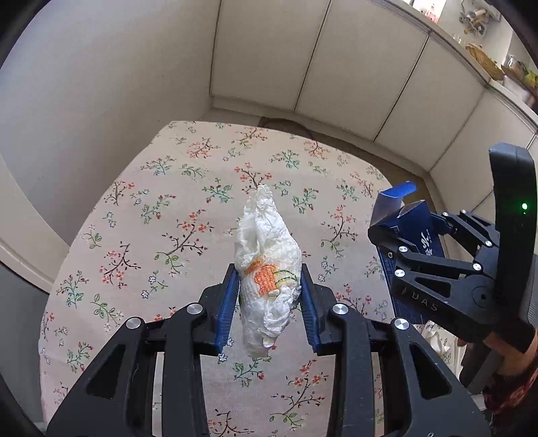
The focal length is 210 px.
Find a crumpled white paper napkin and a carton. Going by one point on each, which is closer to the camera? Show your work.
Crumpled white paper napkin: pixel (265, 235), depth ≈ 10.6 cm
Carton: pixel (420, 235), depth ≈ 14.2 cm
Comparison: 10.6 < 14.2
Closer to the camera: crumpled white paper napkin
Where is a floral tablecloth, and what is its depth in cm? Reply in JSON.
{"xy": [167, 219], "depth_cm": 23.2}
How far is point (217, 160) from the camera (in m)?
0.296
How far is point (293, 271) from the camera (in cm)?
10.1
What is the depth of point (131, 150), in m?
0.437
